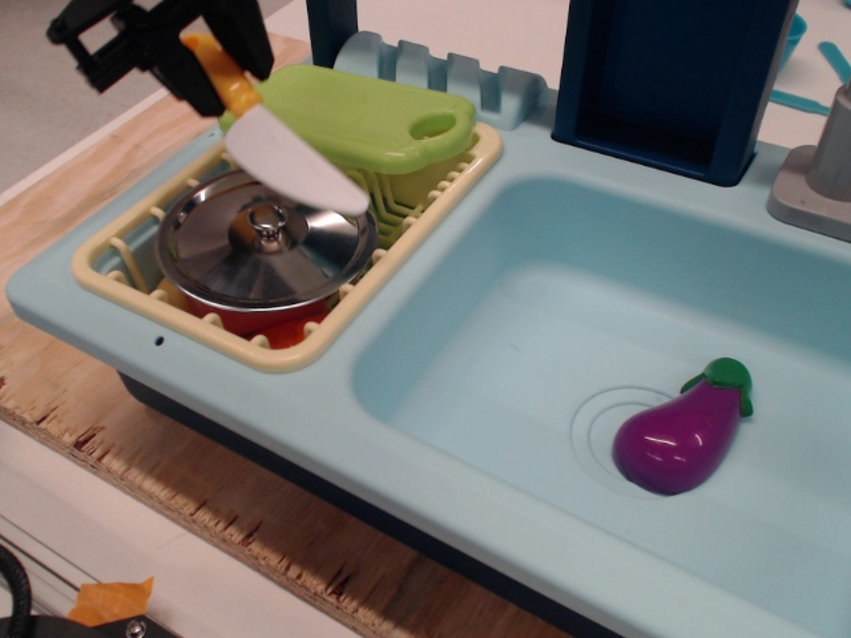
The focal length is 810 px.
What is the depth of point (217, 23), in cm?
36.0
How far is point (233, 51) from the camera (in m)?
0.372
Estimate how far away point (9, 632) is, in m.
0.265
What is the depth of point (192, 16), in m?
0.334
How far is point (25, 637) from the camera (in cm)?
26.4
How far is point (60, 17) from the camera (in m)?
0.308
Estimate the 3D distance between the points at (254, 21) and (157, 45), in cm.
4.5
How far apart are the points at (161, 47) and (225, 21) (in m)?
0.040
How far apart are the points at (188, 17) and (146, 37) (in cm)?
2.4
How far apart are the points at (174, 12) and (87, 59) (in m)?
0.040
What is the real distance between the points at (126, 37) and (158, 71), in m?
0.017
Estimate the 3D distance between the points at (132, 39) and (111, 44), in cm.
1.0
